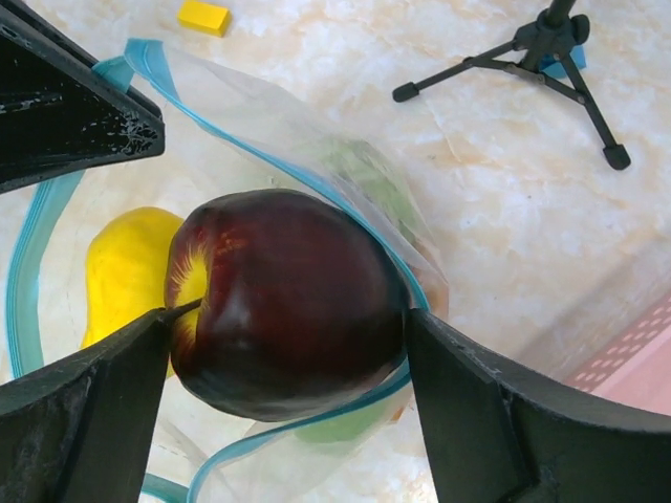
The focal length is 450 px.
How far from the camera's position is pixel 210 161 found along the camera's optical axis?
0.423 m

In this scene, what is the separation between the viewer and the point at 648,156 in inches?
15.47

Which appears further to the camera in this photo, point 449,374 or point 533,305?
point 533,305

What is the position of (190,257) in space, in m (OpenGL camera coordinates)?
(-0.044, -0.002, -0.133)

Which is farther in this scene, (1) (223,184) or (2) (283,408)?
(1) (223,184)

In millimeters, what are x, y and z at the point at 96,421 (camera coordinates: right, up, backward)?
(-48, -34, -87)

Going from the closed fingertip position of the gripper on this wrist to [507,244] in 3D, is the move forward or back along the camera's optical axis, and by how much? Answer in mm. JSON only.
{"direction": "forward", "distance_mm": 238}

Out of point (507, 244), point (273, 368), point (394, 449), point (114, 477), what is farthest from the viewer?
point (507, 244)

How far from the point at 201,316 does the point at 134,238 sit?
0.194ft

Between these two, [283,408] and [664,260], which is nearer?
[283,408]

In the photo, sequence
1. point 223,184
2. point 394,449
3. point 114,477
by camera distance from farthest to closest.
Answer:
1. point 223,184
2. point 394,449
3. point 114,477

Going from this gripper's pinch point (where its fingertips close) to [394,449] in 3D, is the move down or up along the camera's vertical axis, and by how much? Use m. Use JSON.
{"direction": "down", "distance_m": 0.133}

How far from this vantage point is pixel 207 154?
1.393 feet

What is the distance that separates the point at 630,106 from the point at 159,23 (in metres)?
0.453

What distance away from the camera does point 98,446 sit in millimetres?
88

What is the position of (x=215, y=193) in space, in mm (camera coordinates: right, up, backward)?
(-112, 54, -416)

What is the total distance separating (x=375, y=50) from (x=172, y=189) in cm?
23.3

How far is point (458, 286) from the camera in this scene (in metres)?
0.381

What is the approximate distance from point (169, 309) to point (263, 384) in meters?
0.038

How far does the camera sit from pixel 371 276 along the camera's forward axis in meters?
0.138

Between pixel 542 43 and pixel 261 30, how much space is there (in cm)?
25.7

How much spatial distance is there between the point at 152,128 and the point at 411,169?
0.955ft

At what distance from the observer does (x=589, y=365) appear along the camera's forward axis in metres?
0.345

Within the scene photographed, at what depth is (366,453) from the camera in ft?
1.177

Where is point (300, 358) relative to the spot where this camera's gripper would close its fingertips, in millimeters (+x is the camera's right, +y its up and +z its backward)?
(6, -8, 24)

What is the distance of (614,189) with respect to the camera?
389 millimetres

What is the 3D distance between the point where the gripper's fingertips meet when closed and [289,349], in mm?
26
